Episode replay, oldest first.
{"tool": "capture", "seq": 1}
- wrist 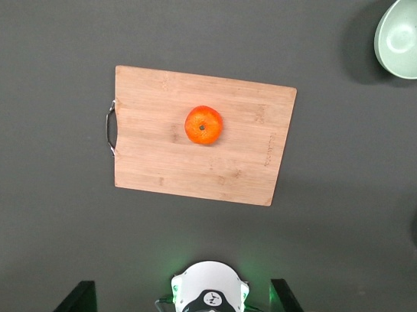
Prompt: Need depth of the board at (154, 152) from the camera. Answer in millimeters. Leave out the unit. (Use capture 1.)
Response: 587

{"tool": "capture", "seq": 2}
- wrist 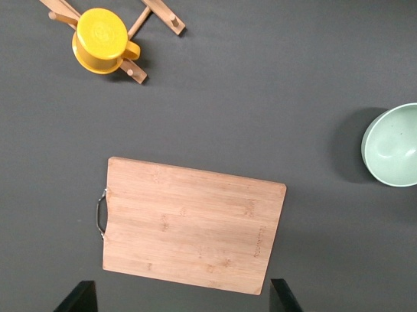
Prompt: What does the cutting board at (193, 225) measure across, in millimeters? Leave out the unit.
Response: 325

